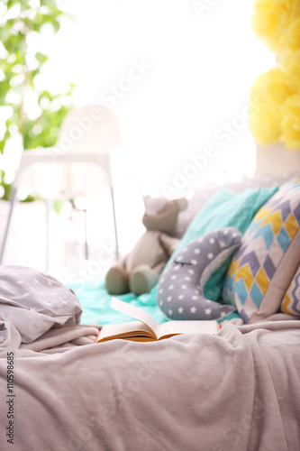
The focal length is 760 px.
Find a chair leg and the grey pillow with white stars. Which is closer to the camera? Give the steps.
Chair leg: pixel (115, 225), depth: about 350.2 cm
Grey pillow with white stars: pixel (196, 277), depth: about 208.9 cm
Compare the depths: 208.9 < 350.2
Answer: grey pillow with white stars
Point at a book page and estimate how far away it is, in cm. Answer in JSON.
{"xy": [187, 327], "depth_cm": 183.7}
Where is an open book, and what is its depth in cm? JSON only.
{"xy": [150, 326], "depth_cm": 180.0}
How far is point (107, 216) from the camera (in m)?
3.934
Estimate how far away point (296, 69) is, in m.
2.433
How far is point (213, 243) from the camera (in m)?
2.102
